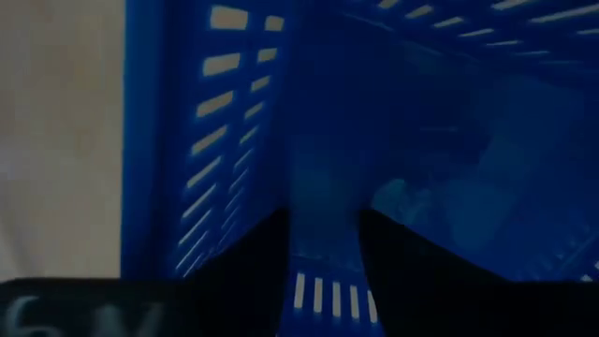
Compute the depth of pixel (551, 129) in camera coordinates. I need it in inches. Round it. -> ~4 in
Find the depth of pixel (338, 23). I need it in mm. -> ~84 mm
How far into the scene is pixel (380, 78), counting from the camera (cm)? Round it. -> ~9 cm
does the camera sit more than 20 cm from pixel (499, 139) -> no
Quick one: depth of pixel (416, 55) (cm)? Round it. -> ~9 cm
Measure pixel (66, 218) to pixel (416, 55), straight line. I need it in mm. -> ~130 mm
